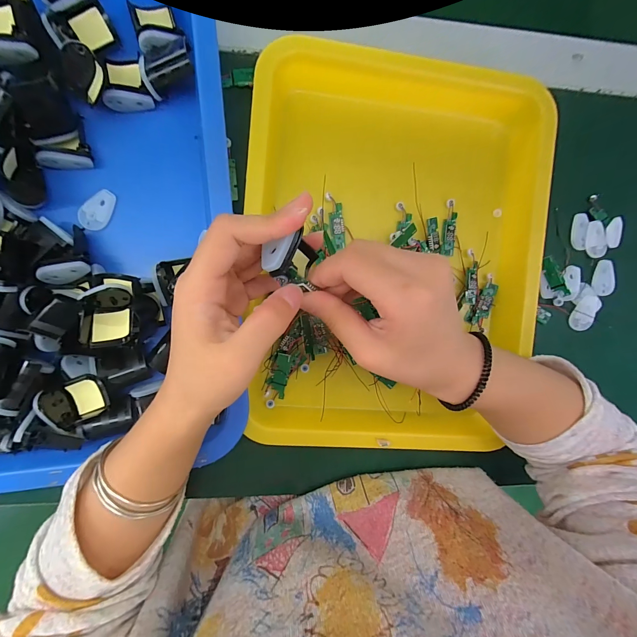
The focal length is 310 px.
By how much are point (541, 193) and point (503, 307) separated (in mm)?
105

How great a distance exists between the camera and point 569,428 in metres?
0.22

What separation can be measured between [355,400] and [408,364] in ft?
0.42

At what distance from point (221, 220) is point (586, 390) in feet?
0.92

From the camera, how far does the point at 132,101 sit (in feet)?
0.81

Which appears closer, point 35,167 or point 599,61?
point 35,167

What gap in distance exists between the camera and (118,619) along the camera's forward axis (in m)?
0.20

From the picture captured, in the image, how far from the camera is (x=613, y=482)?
20.5 cm

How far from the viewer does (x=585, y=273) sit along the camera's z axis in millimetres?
314

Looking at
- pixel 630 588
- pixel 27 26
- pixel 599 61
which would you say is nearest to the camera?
pixel 630 588

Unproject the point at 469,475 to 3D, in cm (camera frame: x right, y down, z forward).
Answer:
(14.0, 14.6, 28.7)

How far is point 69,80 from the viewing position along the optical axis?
0.24 m

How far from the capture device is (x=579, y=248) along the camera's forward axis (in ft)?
1.03

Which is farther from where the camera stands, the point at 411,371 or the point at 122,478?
the point at 122,478

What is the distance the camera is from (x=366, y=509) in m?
0.26

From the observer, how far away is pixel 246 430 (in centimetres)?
25.3

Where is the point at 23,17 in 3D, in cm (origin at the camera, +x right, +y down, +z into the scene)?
(-21.0, -21.4, 22.0)

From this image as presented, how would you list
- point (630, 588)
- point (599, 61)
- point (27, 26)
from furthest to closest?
point (599, 61) > point (27, 26) > point (630, 588)

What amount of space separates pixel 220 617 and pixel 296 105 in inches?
15.56

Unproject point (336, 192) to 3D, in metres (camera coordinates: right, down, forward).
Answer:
(0.017, -0.116, 0.284)

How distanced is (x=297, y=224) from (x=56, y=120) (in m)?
0.24

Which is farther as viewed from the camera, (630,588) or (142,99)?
(142,99)

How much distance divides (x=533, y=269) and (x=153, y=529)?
36.9 centimetres
